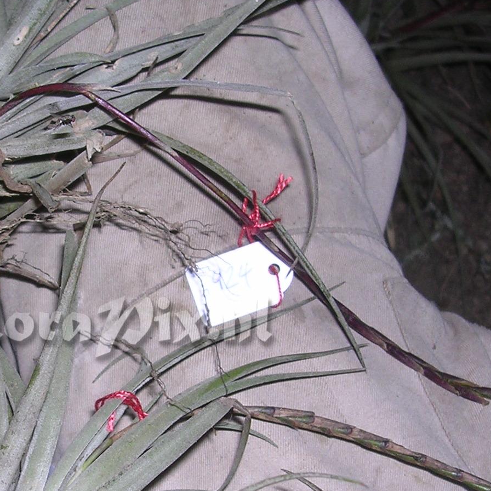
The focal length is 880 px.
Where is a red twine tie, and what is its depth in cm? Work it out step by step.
Pixel: (253, 212)
Opposite edges: (237, 245), (285, 175)
Size in pixels = sqrt((285 - 237)^2 + (245 - 175)^2) = 85 px
Actual size ≈ 3.1 cm
Depth = focal length * actual size / size in pixels = 880 * 3.1 / 85 = 32.1 cm
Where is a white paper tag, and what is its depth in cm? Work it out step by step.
Pixel: (238, 284)
Opposite edges: (193, 297), (290, 268)
Size in pixels = sqrt((290 - 193)^2 + (297 - 268)^2) = 101 px
Actual size ≈ 3.7 cm
Depth = focal length * actual size / size in pixels = 880 * 3.7 / 101 = 32.2 cm
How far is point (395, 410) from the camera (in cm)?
32.2
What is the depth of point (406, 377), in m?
0.34
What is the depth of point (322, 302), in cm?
33.3
